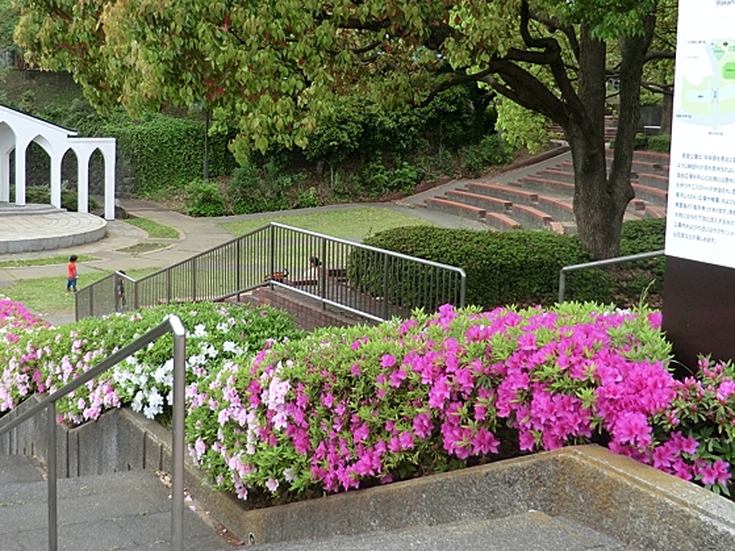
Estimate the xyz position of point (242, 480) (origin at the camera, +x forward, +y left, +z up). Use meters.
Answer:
(6.19, 0.75, -1.23)

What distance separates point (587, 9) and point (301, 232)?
15.2ft

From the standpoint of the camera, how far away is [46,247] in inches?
982

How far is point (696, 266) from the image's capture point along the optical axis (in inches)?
202

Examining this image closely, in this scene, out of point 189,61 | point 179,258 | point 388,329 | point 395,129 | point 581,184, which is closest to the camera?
point 388,329

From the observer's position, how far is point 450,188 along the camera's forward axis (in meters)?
33.1

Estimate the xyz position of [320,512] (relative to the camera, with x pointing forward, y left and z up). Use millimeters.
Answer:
(5785, 268, -1316)

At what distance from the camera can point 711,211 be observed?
5025mm

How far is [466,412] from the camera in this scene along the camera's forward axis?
5278 millimetres

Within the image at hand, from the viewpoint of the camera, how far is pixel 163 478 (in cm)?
741

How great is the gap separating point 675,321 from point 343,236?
20816 millimetres

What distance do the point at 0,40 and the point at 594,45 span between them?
31533mm

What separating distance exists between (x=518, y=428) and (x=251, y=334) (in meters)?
3.59

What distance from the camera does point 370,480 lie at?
5.82m

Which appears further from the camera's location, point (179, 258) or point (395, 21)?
point (179, 258)

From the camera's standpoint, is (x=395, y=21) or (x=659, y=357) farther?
(x=395, y=21)

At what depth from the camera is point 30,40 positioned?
1252cm

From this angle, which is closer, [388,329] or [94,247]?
[388,329]

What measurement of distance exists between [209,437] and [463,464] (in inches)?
77.3

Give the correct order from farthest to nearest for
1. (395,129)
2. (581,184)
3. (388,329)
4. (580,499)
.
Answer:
(395,129) → (581,184) → (388,329) → (580,499)

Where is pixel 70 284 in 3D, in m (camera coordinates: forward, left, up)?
(18.53, 5.45, -0.17)

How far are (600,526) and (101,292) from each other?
39.4ft

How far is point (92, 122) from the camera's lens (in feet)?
119
